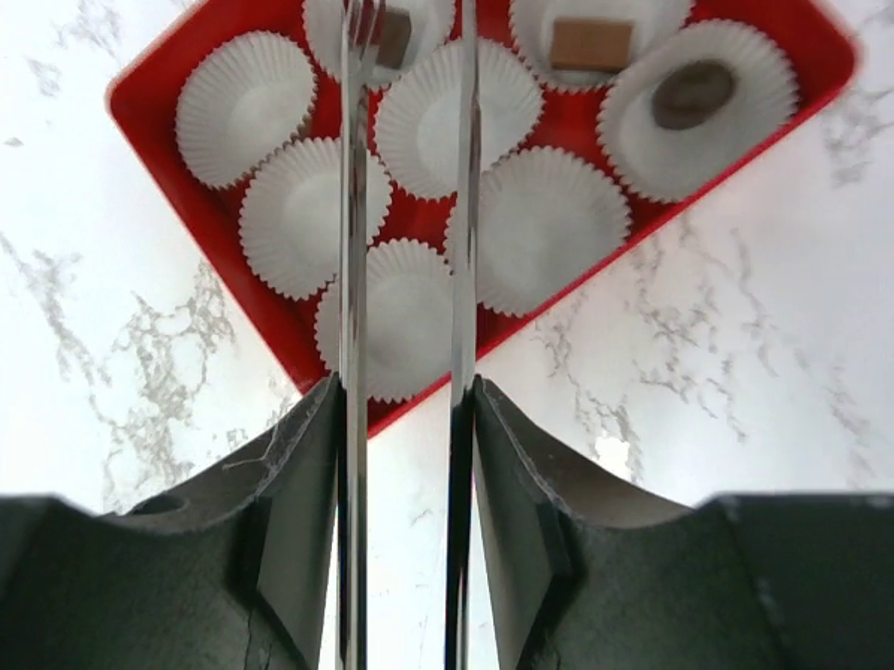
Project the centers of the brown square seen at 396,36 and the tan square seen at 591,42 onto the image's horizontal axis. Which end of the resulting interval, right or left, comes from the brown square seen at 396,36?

left

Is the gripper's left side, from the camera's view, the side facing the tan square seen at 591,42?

no

